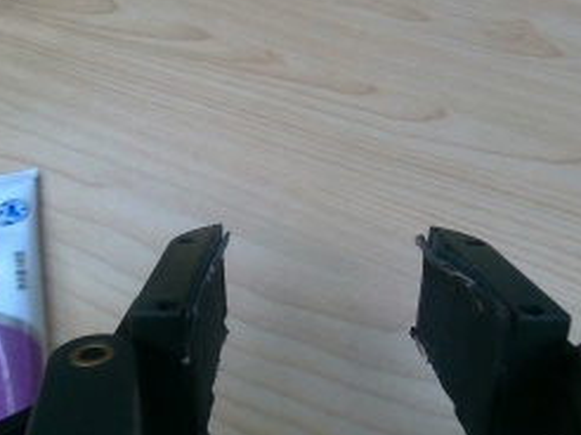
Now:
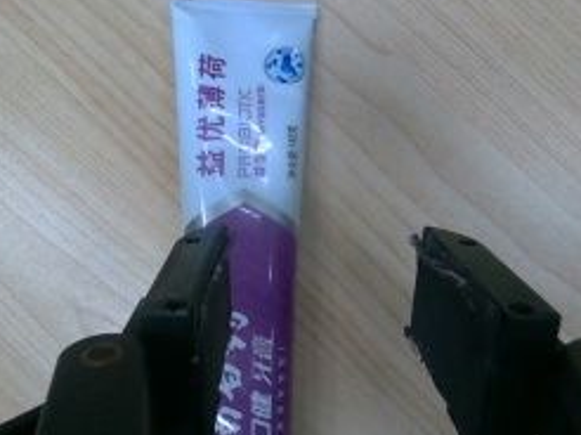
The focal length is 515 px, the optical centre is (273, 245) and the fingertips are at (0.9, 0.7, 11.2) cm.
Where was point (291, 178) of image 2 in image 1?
[22, 290]
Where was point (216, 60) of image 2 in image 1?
out of view
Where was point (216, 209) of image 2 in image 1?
out of view
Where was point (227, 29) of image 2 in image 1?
out of view
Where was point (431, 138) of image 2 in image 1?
[153, 233]
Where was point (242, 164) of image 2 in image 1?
out of view
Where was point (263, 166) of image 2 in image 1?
out of view
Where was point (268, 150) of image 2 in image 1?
out of view
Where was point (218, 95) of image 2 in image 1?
out of view
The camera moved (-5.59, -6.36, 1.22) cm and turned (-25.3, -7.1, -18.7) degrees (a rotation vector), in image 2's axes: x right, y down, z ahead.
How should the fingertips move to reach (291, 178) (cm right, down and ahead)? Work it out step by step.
Match in image 1: (22, 290)
Lens distortion: small
Without the rotation = (22, 290) rotated by (25.3, 7.1, 18.7) degrees = (114, -17)
Disparity in y = -17 - 178 = -195 px
Pixels from centre = -17 - 245 = -262 px
Depth = (focal length · move down - pixels from centre · move ahead) / disparity = (515 · (-6.36) - (-262) · 1.22) / (-195) = (-3275.4 - (-319.64)) / (-195) = -2955.76 / (-195) = 15.2 cm
Right of the camera = (x - centre x) · depth / focal length = (291 - 273) · 15.2 / 515 = 0.5 cm
Down from the camera = (y - centre y) · depth / focal length = (178 - 245) · 15.2 / 515 = -2.0 cm
Offset = (right, down, depth) - fingertips = (0.5, -2.0, 15.2) - (0.9, 0.7, 11.2) = (-0.4, -2.7, 4.0) cm
Between the fingers? no
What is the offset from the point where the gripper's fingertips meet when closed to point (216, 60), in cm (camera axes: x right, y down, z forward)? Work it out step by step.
Match in image 1: out of view, so can't triangulate
Depth ≈ 15.5 cm
Right of the camera = (x - centre x) · depth / focal length = (216 - 273) · 15.5 / 515 = -1.7 cm
Down from the camera = (y - centre y) · depth / focal length = (60 - 245) · 15.5 / 515 = -5.6 cm
Offset = (right, down, depth) - fingertips = (-1.7, -5.6, 15.5) - (0.9, 0.7, 11.2) = (-2.6, -6.3, 4.3) cm
Between the fingers? no
